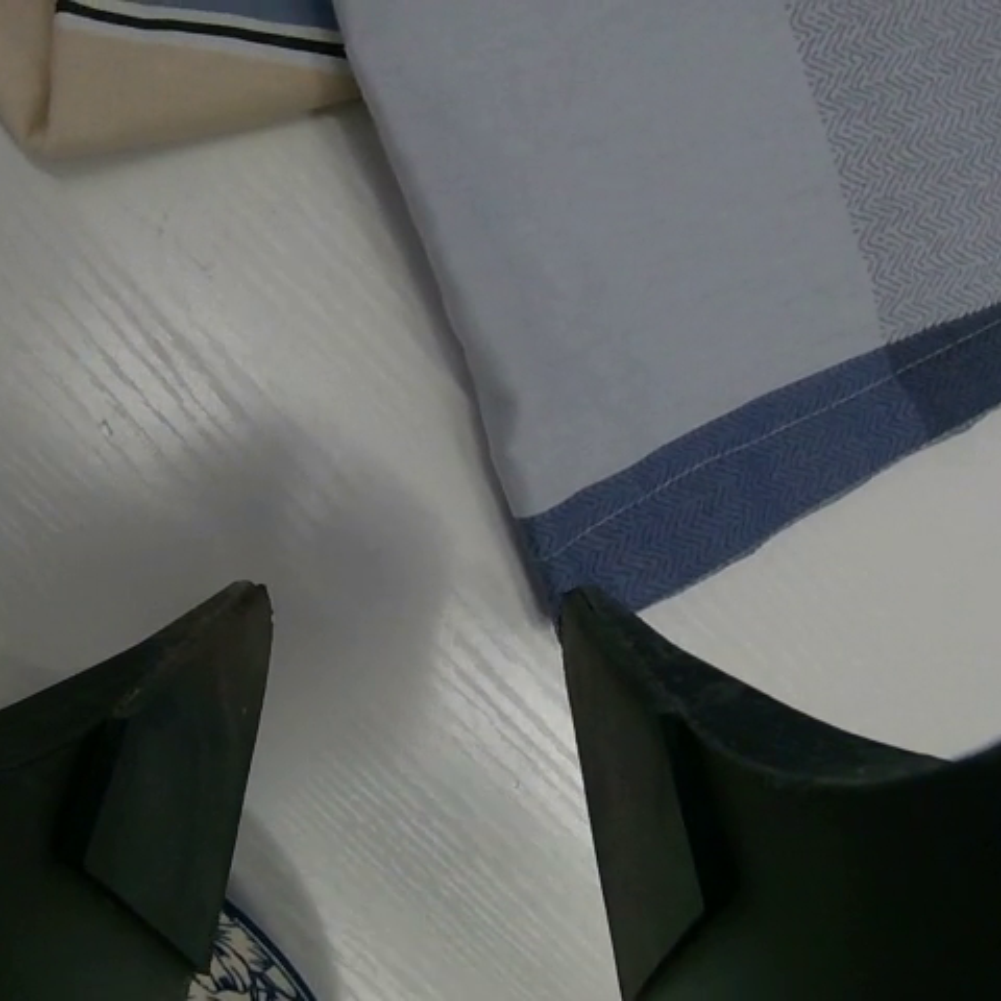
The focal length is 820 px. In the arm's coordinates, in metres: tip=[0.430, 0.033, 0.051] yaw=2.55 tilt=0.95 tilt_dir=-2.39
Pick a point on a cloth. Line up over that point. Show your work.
Cloth: pixel (78, 74)
Where the gripper would land: (377, 589)
Error right in the image ≈ -0.059 m
Error up in the image ≈ 0.101 m
Image right, in the arm's axes = (cos(yaw), sin(yaw)) = (cos(2.55), sin(2.55)) = (-0.830, 0.558)
Image up, in the arm's axes = (-sin(yaw), cos(yaw)) = (-0.558, -0.830)
Move = error right * image right + error up * image up = -0.059 * (-0.830, 0.558) + 0.101 * (-0.558, -0.830) = (-0.007, -0.117) m
New position = tip + move = (0.430, 0.033) + (-0.007, -0.117) = (0.423, -0.084) m
Length of the move = sqrt((-0.007)^2 + (-0.117)^2) = 0.117 m
Already lined up (within 0.02 m)? 0.117 >= 0.02, so no
